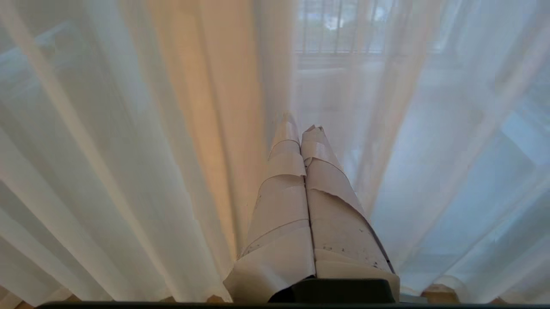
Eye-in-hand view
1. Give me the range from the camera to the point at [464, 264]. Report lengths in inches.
38.5
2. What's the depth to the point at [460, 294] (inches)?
43.2
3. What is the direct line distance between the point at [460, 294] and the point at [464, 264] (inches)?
8.5
